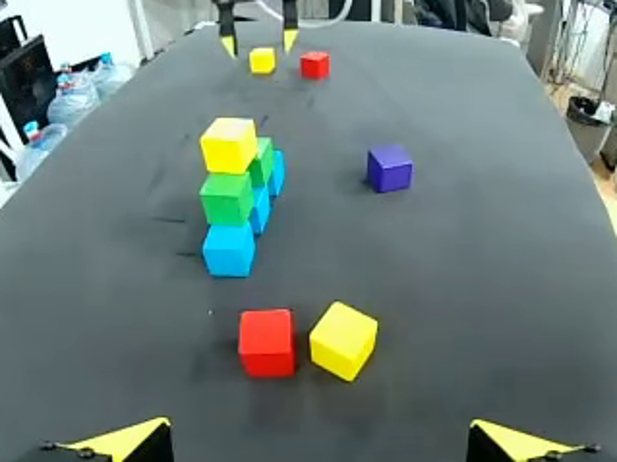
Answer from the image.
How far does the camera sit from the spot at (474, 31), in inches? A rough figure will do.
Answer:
50 inches
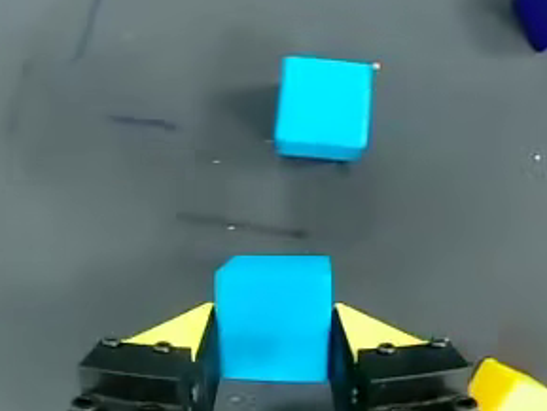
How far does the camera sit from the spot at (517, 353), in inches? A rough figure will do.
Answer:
6 inches
